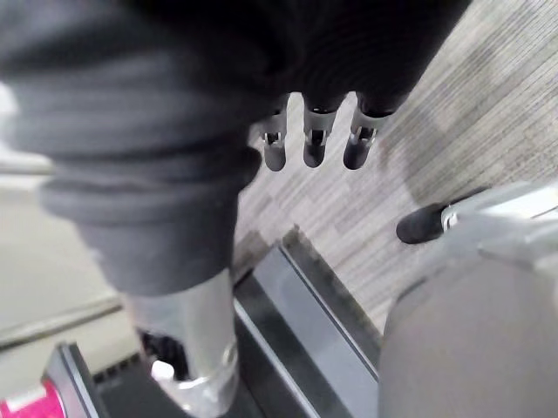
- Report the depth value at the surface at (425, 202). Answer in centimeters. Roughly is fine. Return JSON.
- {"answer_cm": 54}
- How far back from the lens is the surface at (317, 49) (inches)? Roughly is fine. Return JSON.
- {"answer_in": 3}
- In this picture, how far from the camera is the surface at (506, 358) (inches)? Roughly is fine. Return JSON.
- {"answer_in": 4}
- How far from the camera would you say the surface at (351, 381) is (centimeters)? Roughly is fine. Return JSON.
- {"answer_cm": 52}
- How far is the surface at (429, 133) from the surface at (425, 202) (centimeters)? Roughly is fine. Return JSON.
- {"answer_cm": 14}
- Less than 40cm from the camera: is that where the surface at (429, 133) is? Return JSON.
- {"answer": false}
